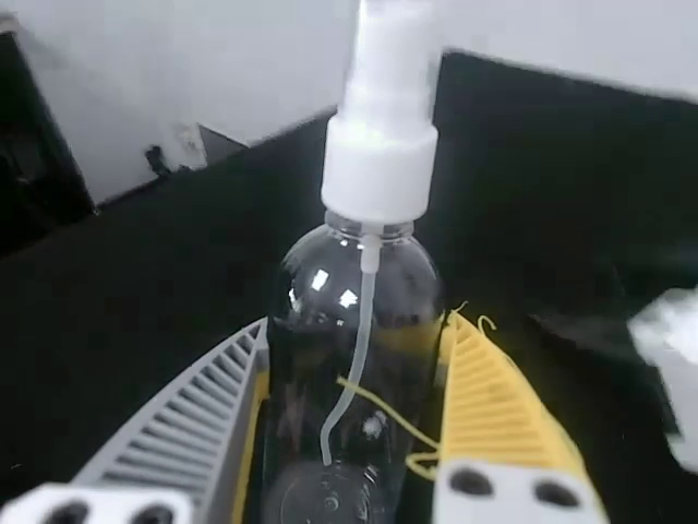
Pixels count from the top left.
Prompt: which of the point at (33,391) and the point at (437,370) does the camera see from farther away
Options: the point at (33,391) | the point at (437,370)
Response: the point at (33,391)

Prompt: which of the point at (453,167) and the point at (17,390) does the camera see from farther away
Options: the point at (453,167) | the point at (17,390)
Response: the point at (453,167)

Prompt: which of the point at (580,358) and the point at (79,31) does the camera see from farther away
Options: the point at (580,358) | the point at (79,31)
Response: the point at (79,31)

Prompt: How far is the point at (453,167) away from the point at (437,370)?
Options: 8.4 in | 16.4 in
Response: 16.4 in

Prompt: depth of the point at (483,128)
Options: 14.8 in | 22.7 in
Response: 22.7 in

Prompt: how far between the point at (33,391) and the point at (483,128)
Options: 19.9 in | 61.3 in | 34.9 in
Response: 19.9 in

